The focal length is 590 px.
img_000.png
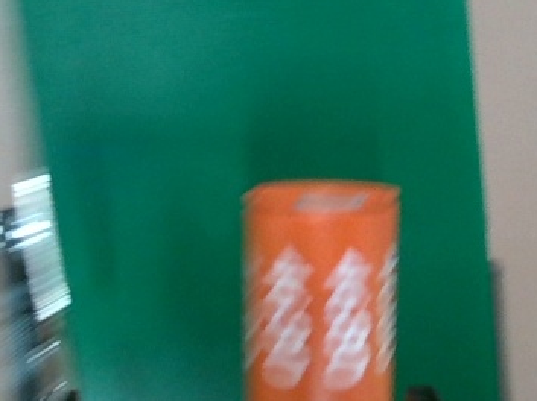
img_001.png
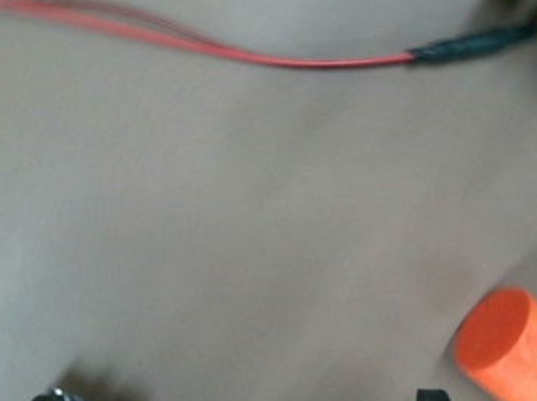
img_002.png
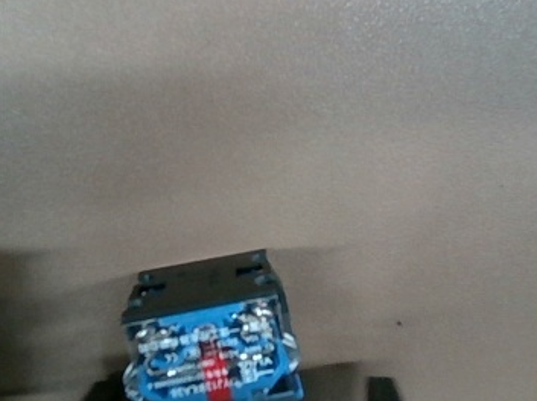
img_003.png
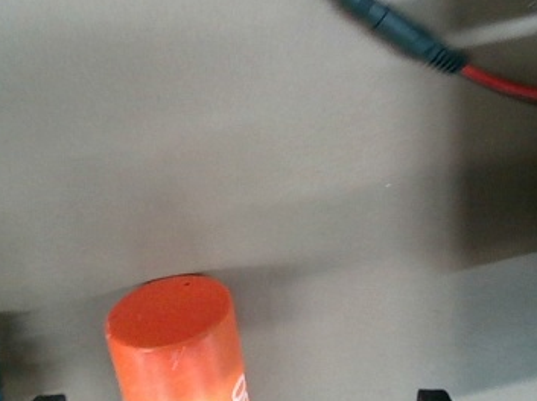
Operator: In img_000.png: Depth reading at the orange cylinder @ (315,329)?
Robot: ~156 millimeters
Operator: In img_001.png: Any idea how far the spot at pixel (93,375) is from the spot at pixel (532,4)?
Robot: ~264 millimeters
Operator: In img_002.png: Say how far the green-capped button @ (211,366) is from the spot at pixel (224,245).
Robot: ~31 millimeters
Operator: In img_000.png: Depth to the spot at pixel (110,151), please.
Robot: ~189 millimeters
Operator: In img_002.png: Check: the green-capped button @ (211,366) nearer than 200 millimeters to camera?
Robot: yes
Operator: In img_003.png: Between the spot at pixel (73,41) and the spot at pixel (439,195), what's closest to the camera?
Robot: the spot at pixel (73,41)
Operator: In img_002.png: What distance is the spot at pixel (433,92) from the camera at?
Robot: ~141 millimeters
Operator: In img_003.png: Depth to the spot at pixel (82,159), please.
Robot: ~211 millimeters
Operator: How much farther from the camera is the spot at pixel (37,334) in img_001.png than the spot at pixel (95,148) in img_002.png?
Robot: 135 millimeters
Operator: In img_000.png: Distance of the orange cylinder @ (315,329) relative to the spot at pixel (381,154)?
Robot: ~72 millimeters
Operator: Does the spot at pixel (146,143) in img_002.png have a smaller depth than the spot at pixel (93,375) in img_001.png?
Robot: yes
